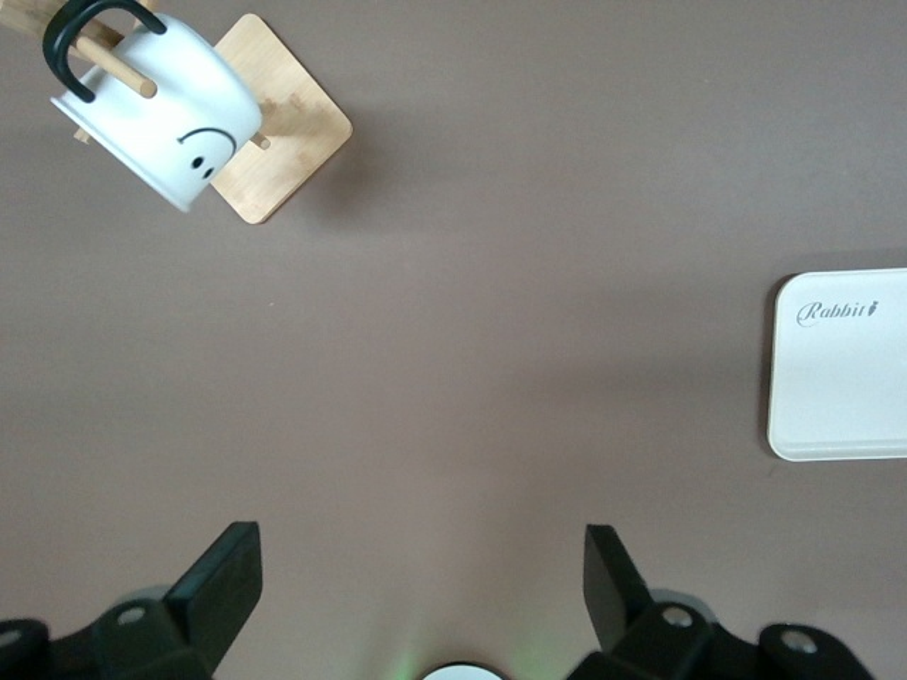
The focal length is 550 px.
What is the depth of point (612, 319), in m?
0.625
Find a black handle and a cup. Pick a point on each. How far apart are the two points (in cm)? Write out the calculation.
Black handle: pixel (64, 38), depth ≈ 28.9 cm
Cup: pixel (175, 138), depth ≈ 32.9 cm
Offset across the image ≈ 5.2 cm
Depth offset = 32.9 − 28.9 = 4.0 cm
Total distance = √(offset across the image² + depth offset²) = √(5.2² + 4.0²) = 6.6 cm
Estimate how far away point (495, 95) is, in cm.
58.5
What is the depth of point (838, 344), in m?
0.618
